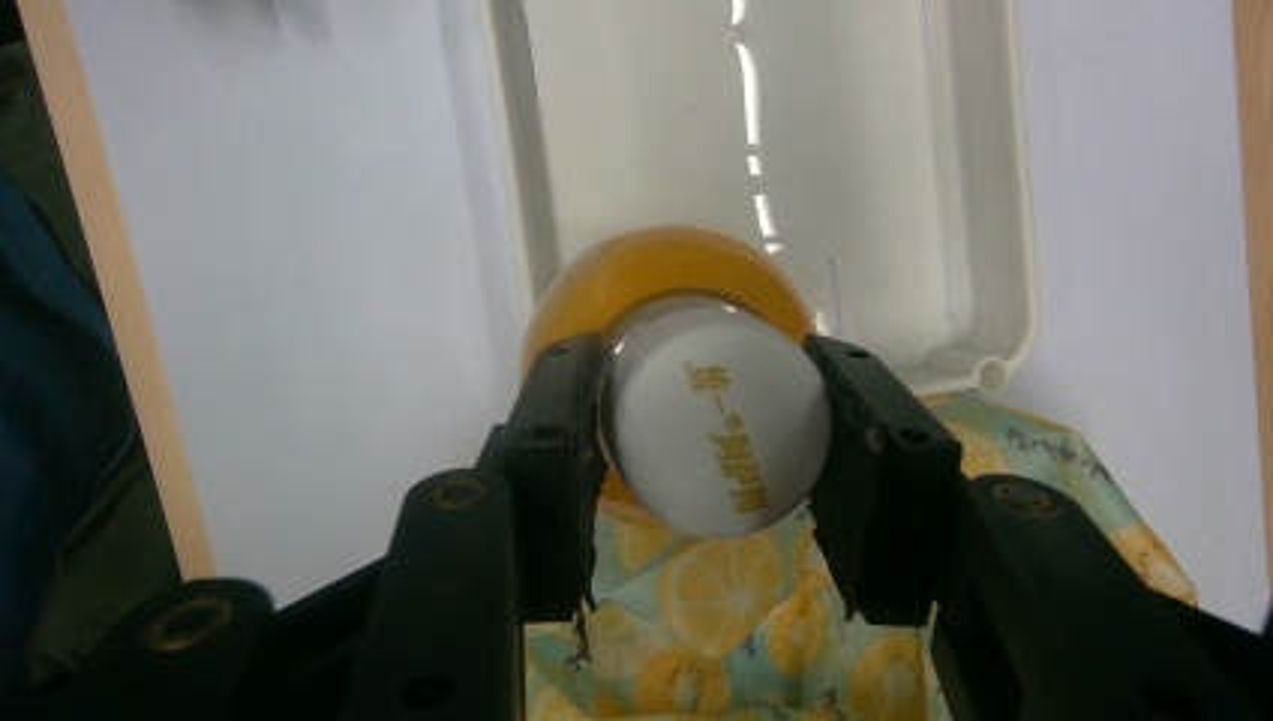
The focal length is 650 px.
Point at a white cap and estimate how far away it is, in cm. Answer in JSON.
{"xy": [719, 413], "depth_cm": 9.0}
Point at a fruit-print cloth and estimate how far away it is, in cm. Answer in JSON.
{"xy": [722, 638], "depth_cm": 20.3}
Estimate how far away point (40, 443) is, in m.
0.305
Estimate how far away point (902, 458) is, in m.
0.076
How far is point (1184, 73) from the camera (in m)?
0.304
